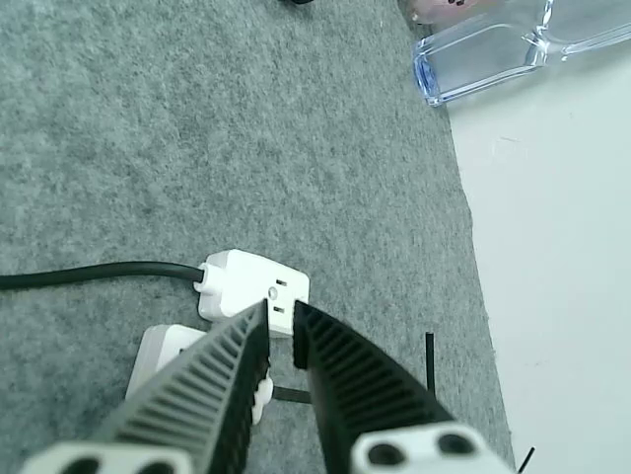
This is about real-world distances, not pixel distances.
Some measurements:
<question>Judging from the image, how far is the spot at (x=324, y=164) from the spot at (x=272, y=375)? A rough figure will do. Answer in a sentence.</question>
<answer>Going straight from the spot at (x=324, y=164) to the spot at (x=272, y=375) covers 0.10 m.</answer>
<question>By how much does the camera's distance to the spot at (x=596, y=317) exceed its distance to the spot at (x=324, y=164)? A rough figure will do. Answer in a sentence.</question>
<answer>From the viewpoint, the spot at (x=596, y=317) is farther than the spot at (x=324, y=164) by approximately 0.17 m.</answer>
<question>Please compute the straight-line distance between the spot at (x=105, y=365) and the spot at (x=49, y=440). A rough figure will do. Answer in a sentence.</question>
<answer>The vector from the spot at (x=105, y=365) to the spot at (x=49, y=440) has a length of 0.02 m.</answer>
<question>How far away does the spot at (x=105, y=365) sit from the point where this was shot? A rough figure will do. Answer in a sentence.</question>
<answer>Seen from the camera, the spot at (x=105, y=365) lies at a depth of 0.13 m.</answer>
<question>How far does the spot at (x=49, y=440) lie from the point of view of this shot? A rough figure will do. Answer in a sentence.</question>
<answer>The spot at (x=49, y=440) sits 0.12 m from the camera.</answer>
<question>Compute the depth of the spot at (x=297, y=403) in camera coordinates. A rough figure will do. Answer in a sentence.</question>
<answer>Seen from the camera, the spot at (x=297, y=403) lies at a depth of 0.20 m.</answer>
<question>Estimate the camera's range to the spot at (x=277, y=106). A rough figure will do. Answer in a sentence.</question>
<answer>The spot at (x=277, y=106) sits 0.19 m from the camera.</answer>
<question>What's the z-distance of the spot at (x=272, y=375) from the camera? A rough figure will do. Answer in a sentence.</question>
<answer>In camera coordinates, the spot at (x=272, y=375) has a depth of 0.19 m.</answer>
